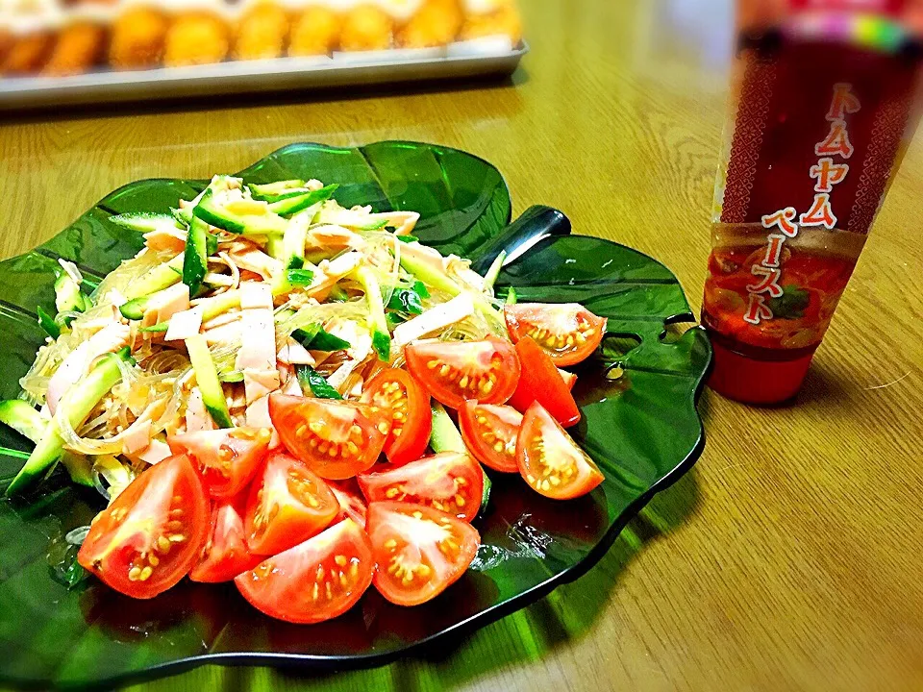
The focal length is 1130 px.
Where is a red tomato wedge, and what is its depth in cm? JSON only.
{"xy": [312, 577], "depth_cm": 36.8}
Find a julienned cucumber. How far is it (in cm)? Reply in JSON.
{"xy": [453, 444], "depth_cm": 42.3}
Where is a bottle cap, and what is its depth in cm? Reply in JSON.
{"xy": [756, 376], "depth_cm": 46.2}
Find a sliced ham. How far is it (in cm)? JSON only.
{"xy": [85, 360], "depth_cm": 43.7}
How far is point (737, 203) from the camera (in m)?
0.418
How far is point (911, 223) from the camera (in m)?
0.594
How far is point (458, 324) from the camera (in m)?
0.469
